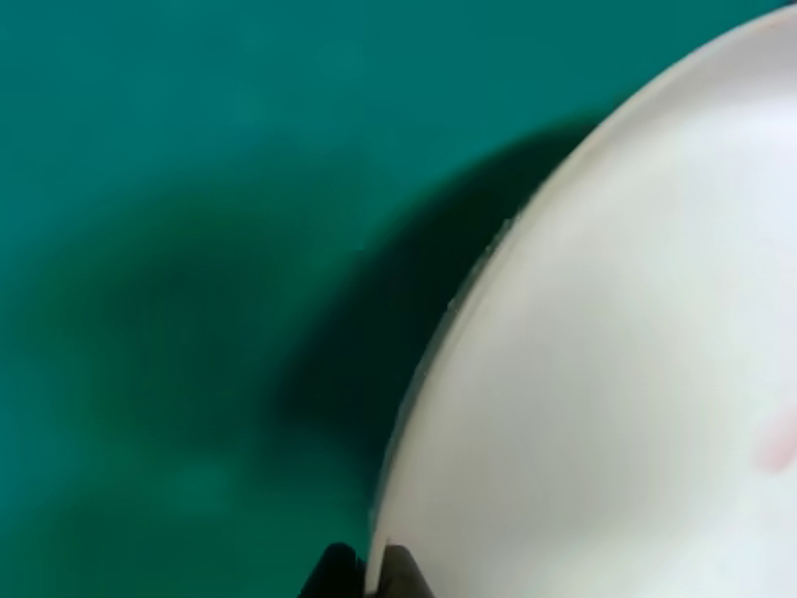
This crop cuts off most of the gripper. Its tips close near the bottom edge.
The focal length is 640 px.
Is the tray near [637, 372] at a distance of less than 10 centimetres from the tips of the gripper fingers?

Yep.

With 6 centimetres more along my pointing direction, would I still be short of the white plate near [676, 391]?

Nope.

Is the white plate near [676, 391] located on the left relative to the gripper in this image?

Nope.

